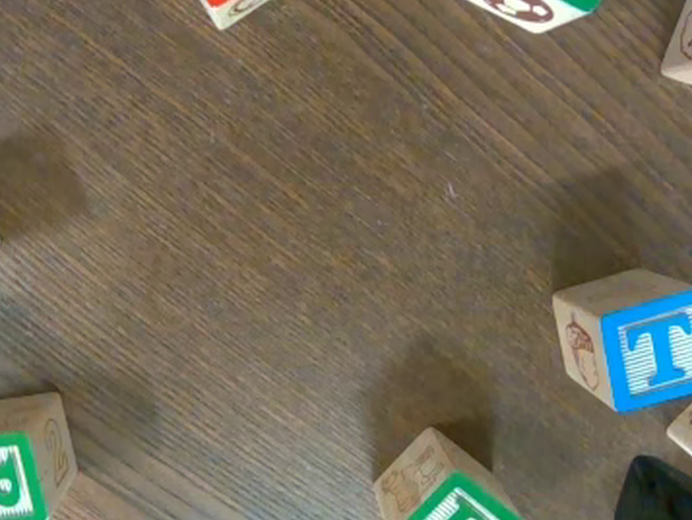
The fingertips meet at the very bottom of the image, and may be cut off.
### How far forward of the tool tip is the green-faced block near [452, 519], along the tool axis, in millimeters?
Approximately 66 mm.

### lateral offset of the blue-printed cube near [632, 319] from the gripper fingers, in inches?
4.0 in to the right, approximately.

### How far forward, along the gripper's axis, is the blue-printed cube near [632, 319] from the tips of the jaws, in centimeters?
8.2 cm or so.

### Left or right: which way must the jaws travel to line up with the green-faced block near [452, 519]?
Looks like right.

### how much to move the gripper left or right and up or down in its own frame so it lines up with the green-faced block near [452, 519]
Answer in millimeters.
Shift 55 mm to the right and 73 mm down.

